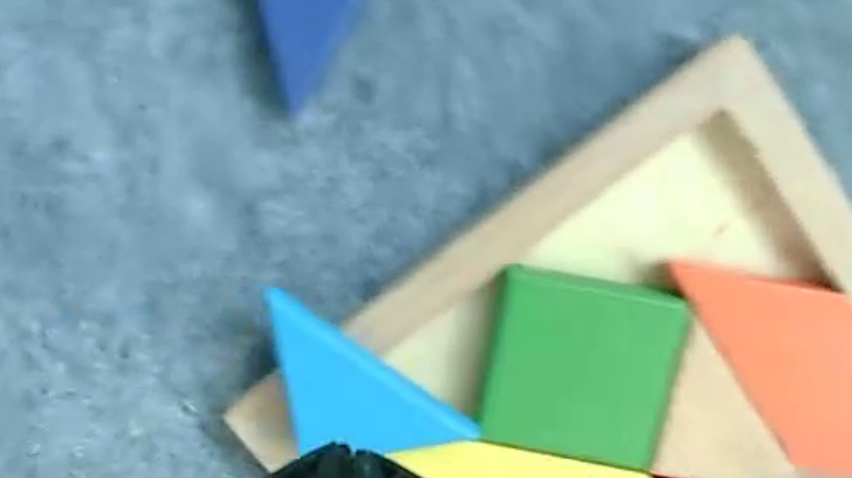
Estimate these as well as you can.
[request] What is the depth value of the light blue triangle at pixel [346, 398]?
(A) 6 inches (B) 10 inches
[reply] (A) 6 inches
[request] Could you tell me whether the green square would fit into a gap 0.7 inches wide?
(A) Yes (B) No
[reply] (B) No
